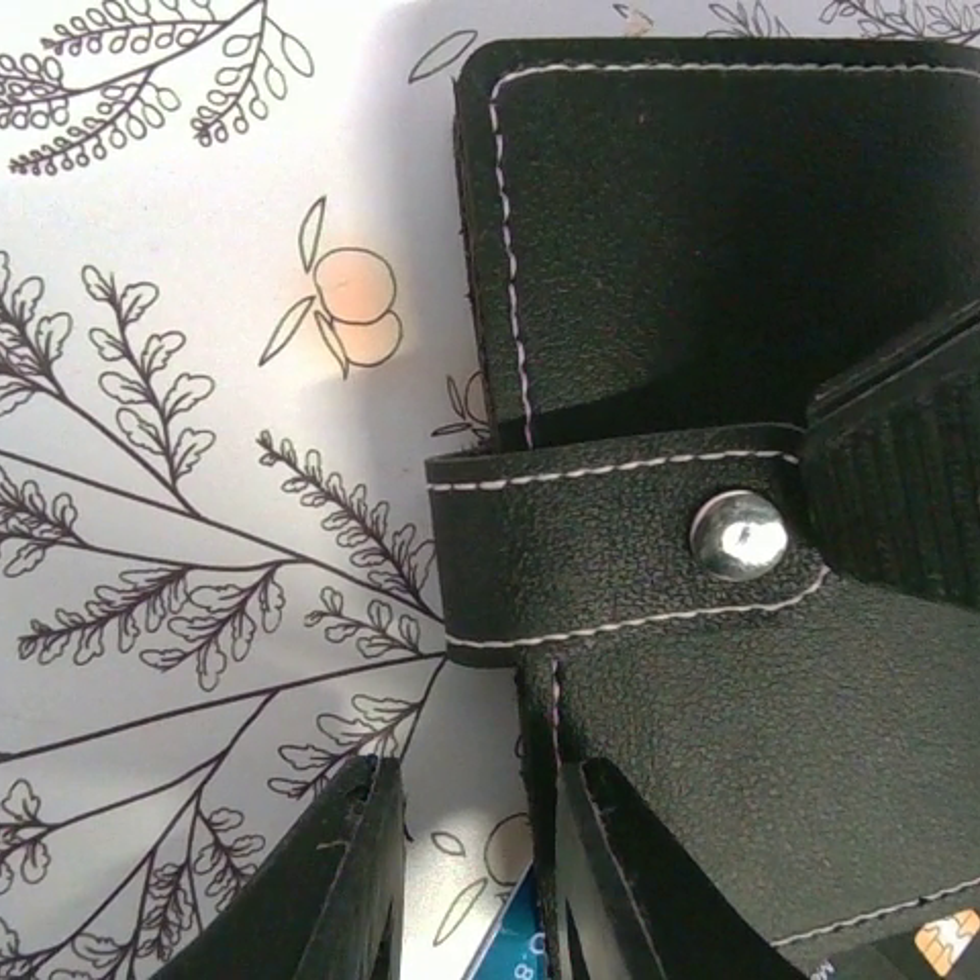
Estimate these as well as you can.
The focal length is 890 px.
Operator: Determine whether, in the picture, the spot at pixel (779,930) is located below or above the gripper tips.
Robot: Below
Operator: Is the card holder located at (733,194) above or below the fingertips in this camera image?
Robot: Above
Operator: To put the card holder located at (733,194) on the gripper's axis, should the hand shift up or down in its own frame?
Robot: Up
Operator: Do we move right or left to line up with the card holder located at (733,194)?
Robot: Right
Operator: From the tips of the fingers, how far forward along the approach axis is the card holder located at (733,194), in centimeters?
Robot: Roughly 2.8 centimeters
